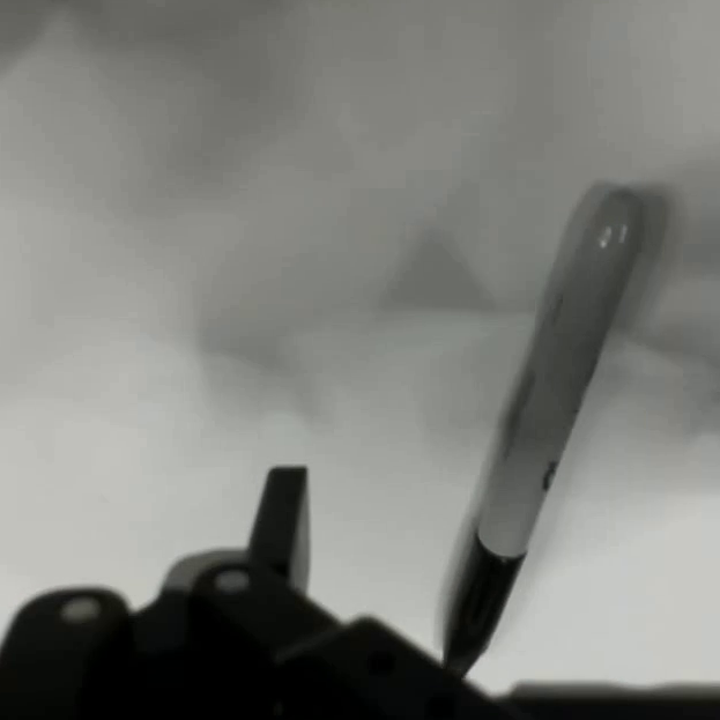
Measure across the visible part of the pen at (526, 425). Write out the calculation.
Real size: about 1.4 cm
Endpoints: (504, 418), (566, 439)
Apparent size = sqrt((566 - 504)^2 + (439 - 418)^2) = 65 px
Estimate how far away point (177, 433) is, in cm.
19.1
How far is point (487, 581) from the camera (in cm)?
20.5
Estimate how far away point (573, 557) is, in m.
0.208
